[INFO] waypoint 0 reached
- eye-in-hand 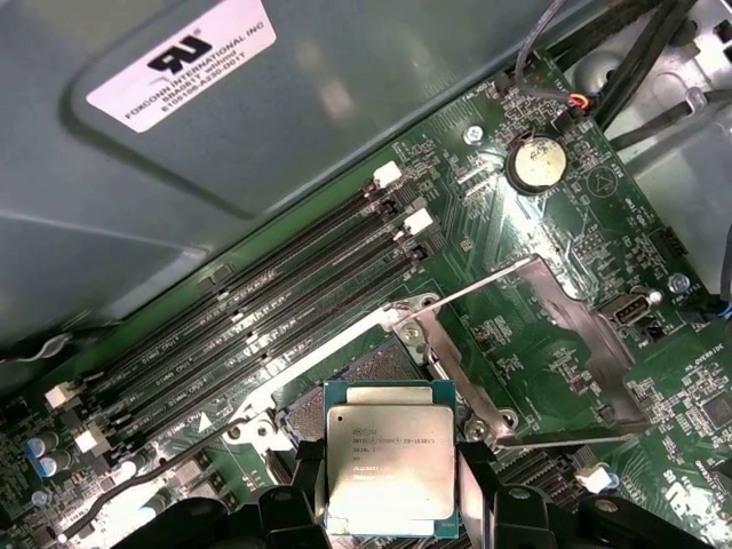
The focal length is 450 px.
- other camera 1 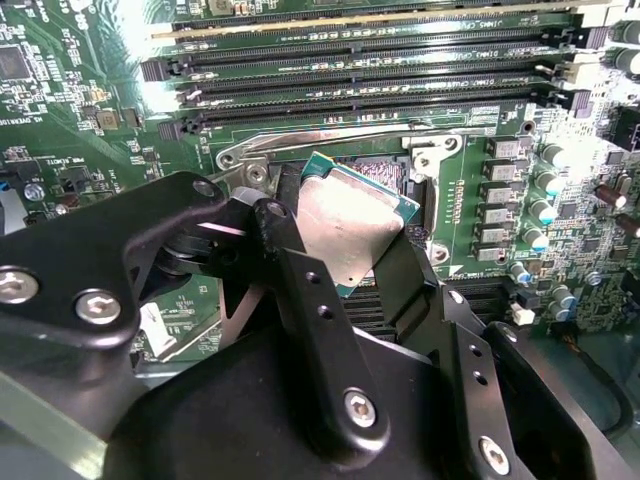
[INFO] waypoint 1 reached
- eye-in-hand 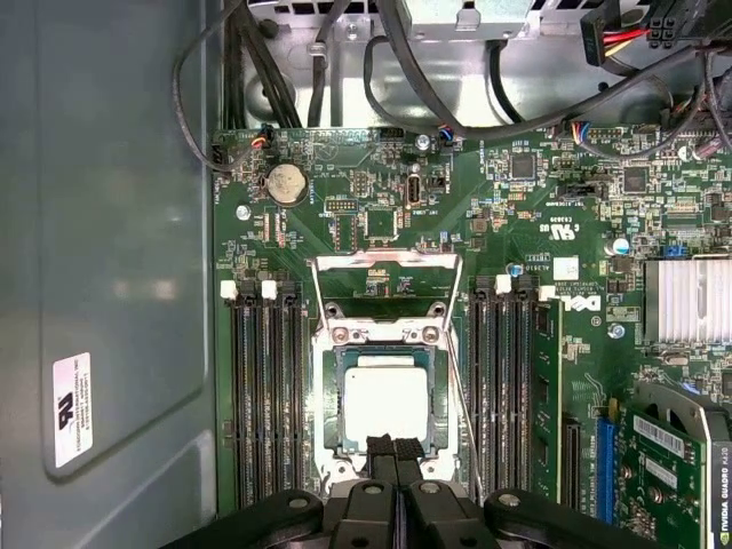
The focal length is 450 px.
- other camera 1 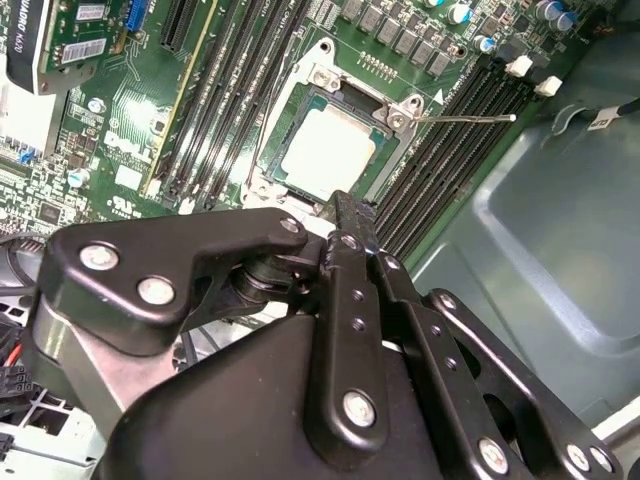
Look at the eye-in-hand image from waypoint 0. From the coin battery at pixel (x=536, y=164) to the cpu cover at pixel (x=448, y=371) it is 8.8 centimeters.
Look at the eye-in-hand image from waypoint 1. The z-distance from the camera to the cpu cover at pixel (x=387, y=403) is 23.2 centimeters.
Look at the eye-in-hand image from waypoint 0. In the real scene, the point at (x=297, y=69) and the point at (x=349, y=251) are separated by 9.2 centimeters, point to point.
